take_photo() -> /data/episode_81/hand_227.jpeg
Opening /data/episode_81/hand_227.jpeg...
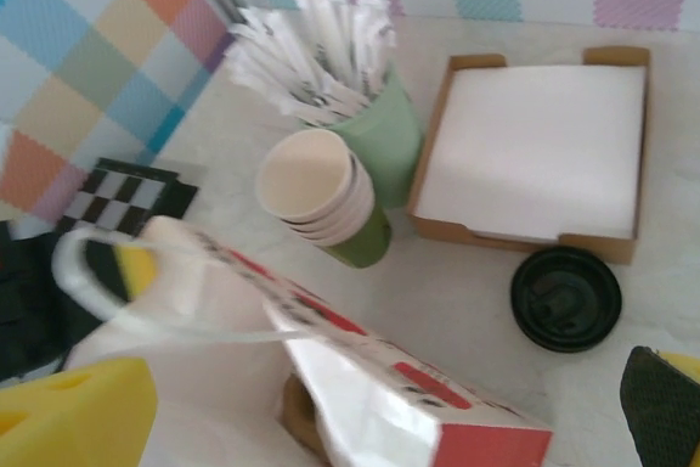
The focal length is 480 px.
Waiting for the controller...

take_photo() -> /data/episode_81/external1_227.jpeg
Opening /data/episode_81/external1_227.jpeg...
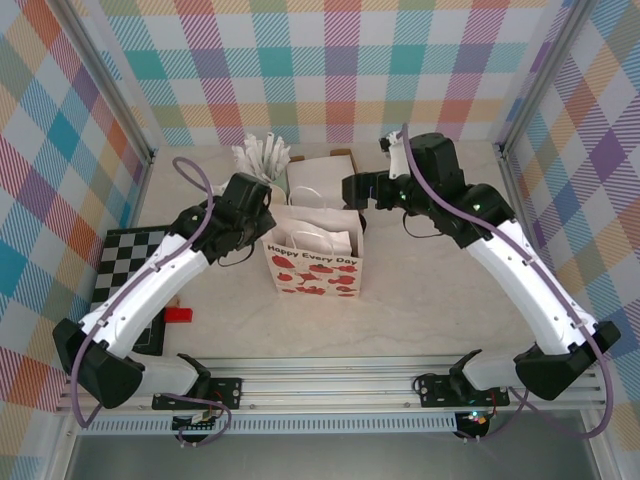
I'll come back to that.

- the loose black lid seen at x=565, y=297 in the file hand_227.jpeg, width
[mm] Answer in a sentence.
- The true width of the loose black lid seen at x=565, y=297 in the file hand_227.jpeg is 90 mm.
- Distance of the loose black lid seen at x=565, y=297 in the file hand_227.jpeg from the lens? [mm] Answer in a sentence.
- The loose black lid seen at x=565, y=297 in the file hand_227.jpeg appears at a camera distance of 417 mm.
